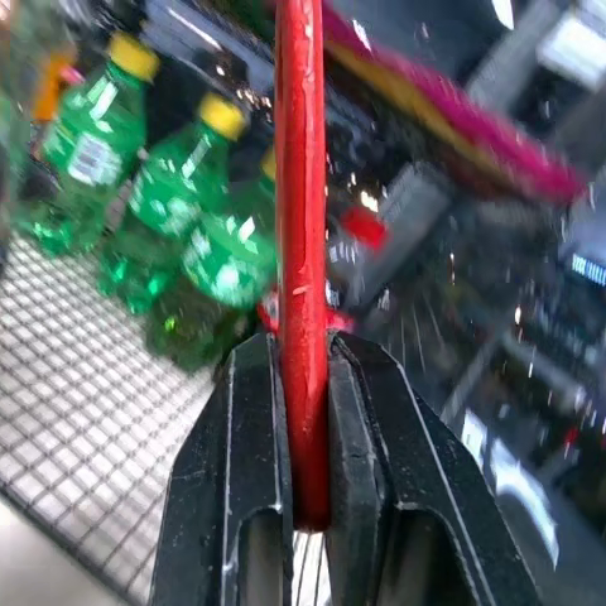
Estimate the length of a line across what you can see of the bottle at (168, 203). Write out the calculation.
Real span ≈ 15.7 cm
Edge pixels: (106, 293), (235, 108)
Span in pixels = √((235 - 106)² + (293 - 108)²) = 226 px
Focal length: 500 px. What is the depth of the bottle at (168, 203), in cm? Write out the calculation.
Distance from the camera = focal length · real span / span in pixels = 500 · 15.7 / 226 = 34.7 cm
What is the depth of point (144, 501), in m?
0.24
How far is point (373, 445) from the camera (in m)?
0.07
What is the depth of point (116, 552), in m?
0.21
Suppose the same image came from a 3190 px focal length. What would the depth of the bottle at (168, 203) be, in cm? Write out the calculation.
Distance from the camera = focal length · real span / span in pixels = 3190 · 15.7 / 226 = 221.6 cm
